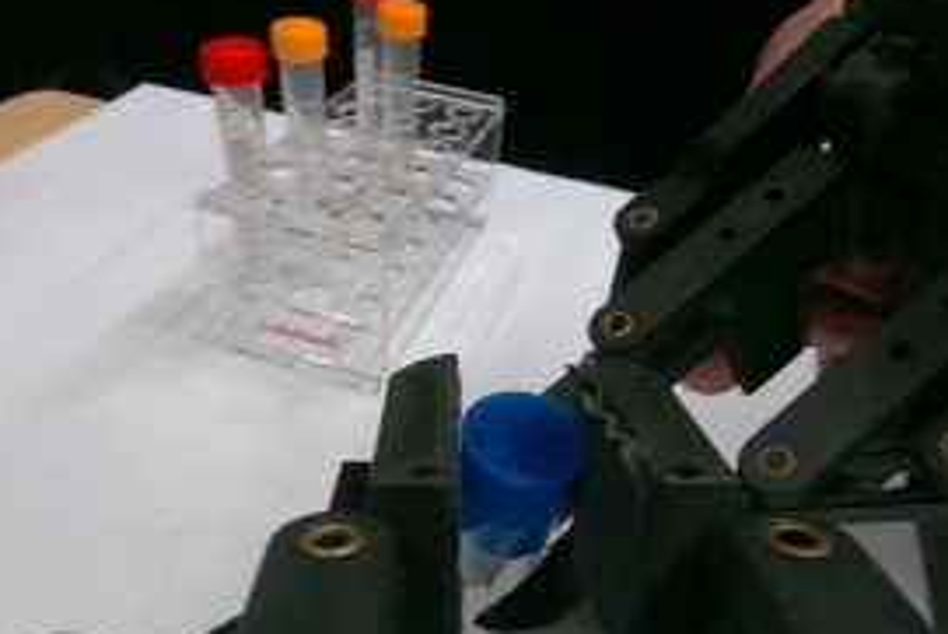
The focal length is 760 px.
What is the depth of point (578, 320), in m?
0.376
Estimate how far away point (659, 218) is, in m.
0.139
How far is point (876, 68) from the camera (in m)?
0.128
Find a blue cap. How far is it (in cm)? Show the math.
Pixel: (522, 436)
Edges: (522, 394), (522, 527)
Size in the image = 527 - 394 = 133 px
Real size ≈ 1.7 cm
Depth = focal length * real size / size in the image = 760 * 1.7 / 133 = 9.7 cm
